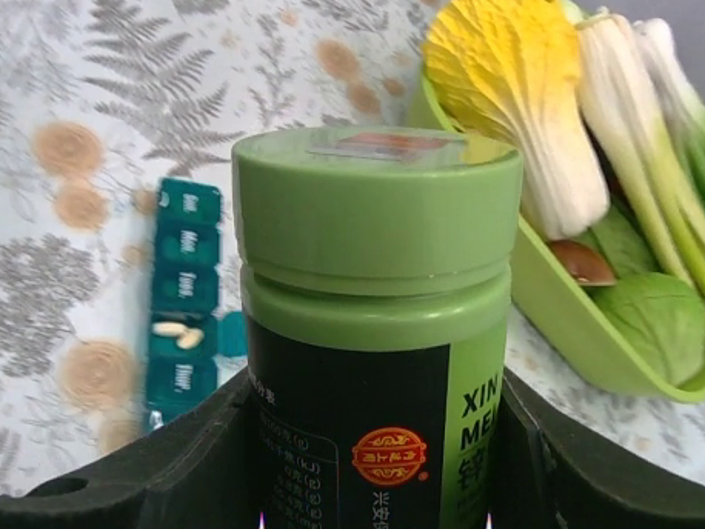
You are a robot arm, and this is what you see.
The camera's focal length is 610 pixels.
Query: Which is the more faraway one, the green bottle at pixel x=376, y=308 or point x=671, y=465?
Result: point x=671, y=465
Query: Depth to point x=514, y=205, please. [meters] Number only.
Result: 0.097
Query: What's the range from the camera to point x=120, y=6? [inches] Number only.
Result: 17.8
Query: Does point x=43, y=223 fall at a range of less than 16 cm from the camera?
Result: no
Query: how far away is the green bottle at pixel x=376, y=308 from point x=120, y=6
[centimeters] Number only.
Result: 44.3
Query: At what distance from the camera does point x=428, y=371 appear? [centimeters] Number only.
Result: 9.3
